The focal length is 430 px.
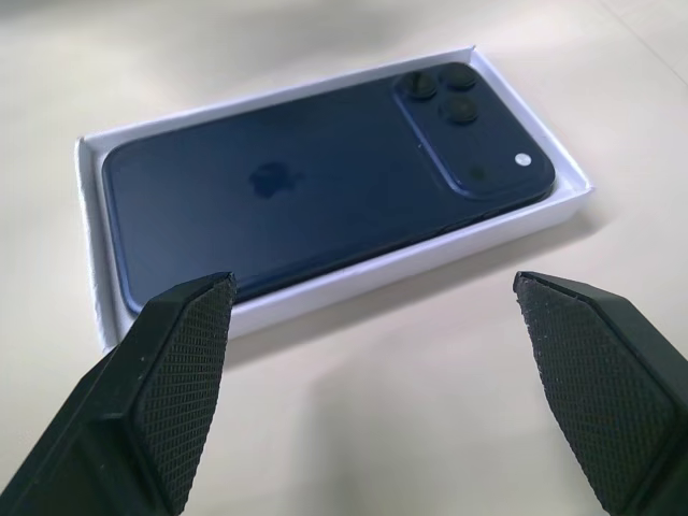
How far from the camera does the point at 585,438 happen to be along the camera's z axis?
0.073m

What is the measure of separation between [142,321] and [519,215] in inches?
4.93

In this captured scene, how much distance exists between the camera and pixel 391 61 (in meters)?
0.206

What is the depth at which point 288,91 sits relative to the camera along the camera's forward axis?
0.583 feet

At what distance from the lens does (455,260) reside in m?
0.152

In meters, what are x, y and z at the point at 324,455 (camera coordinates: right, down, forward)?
(-0.004, 0.056, 0.120)

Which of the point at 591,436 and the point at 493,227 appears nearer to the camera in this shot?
the point at 591,436

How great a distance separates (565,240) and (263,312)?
0.368ft

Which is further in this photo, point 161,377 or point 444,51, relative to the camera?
point 444,51

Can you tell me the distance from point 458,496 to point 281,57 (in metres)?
0.199

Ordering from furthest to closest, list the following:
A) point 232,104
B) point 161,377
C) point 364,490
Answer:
point 232,104, point 364,490, point 161,377

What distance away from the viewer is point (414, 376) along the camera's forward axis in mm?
131

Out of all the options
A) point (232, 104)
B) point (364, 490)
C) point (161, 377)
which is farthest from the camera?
point (232, 104)

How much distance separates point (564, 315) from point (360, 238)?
0.074 m

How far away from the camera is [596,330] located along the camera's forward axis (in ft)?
0.231

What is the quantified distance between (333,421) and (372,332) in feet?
0.100

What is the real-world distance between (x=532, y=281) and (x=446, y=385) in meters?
0.049

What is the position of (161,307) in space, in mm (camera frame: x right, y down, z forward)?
(-30, 9, 73)

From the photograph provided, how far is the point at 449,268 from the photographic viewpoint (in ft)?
0.494

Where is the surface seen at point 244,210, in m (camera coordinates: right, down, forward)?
(-0.032, -0.017, 0.147)

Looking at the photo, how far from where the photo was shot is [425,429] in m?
0.122

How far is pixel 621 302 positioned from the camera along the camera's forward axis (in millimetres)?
73

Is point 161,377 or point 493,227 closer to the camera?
point 161,377
